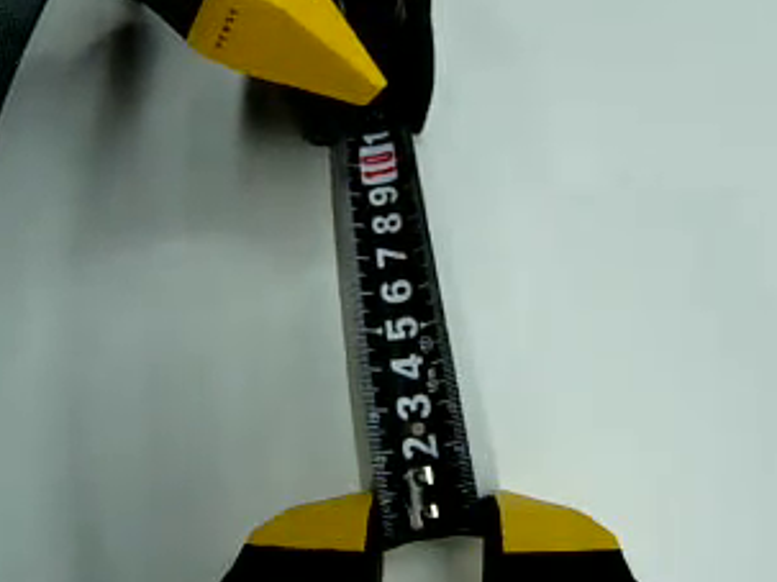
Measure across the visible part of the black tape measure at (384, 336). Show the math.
Physical size ≈ 2.2 cm
Opposite edges: (350, 343), (444, 326)
Apparent size = sqrt((444 - 350)^2 + (343 - 326)^2) = 96 px
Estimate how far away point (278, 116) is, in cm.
18.4
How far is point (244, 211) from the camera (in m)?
0.17
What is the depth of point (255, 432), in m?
0.13
